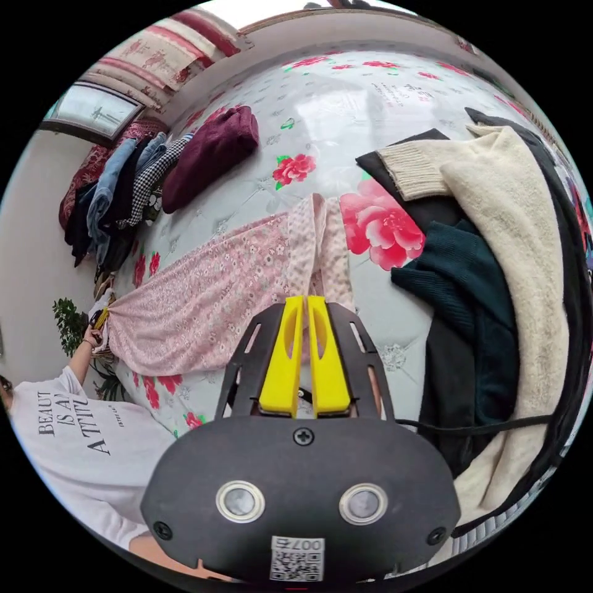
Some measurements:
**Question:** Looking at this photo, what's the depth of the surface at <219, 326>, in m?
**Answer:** roughly 0.273 m

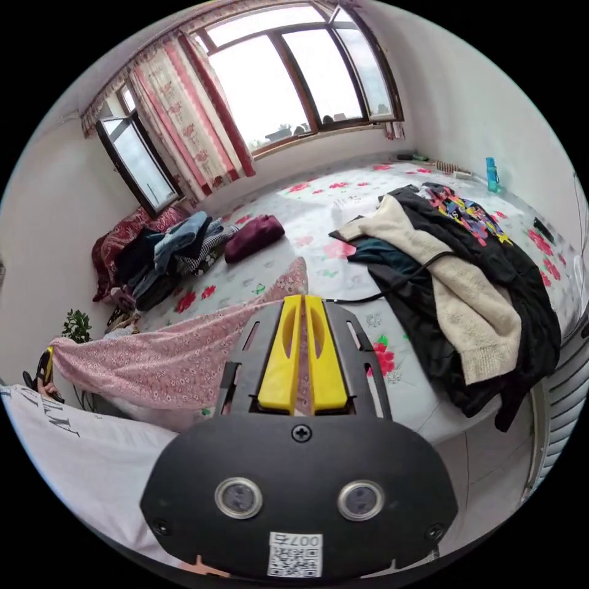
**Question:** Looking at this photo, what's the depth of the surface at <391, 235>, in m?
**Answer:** roughly 0.472 m

